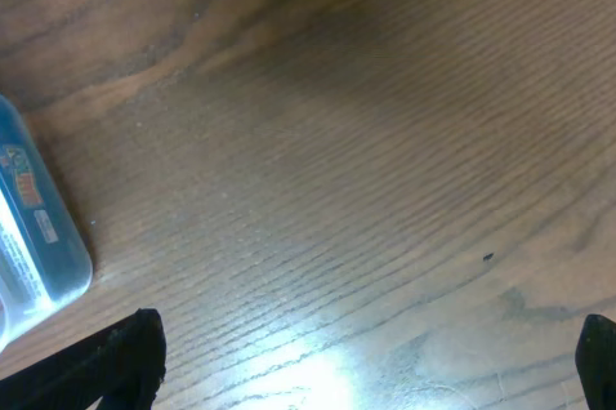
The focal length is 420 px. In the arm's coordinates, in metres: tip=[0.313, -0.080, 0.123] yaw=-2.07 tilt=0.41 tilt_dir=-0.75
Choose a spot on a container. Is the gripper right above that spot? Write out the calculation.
Container: pixel (26, 259)
Spot straight below the gripper: (344, 249)
Error right in the image ≈ -0.142 m
Error up in the image ≈ 0.001 m
Image right, in the arm's axes = (cos(yaw), sin(yaw)) = (cos(-2.07), sin(-2.07)) = (-0.479, -0.878)
Image up, in the arm's axes = (-sin(yaw), cos(yaw)) = (0.878, -0.479)
Move = error right × image right + error up × image up = -0.142 × (-0.479, -0.878) + 0.001 × (0.878, -0.479) = (0.069, 0.124) m
New position = tip + move = (0.313, -0.080) + (0.069, 0.124) = (0.382, 0.044) m
Distance to move = √(0.069² + 0.124²) = 0.142 m
Lined up (within 0.02 m)? 0.142 ≥ 0.02, so no
